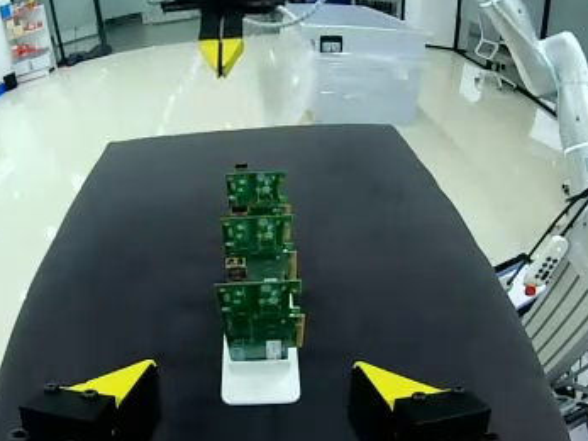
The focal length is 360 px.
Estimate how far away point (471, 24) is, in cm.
432.9
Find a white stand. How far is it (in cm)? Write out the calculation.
Position in the image: (263, 380)
Edge pixels: (222, 371), (297, 371)
Span in the image = 297 - 222 = 75 px
Physical span ≈ 7.9 cm
Depth = focal length * physical span / span in the image = 360 * 7.9 / 75 = 37.9 cm
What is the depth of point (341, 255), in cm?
49.0
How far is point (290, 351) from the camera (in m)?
0.373
